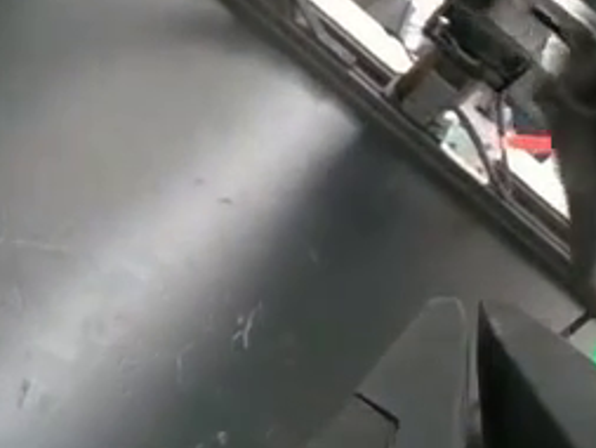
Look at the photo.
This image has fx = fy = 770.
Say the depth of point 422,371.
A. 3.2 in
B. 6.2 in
A. 3.2 in
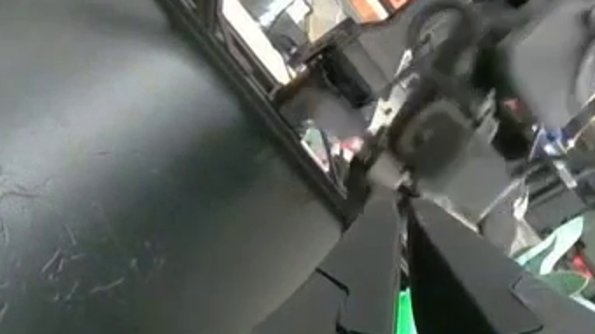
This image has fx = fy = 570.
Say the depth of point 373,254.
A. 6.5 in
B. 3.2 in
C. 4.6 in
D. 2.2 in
B. 3.2 in
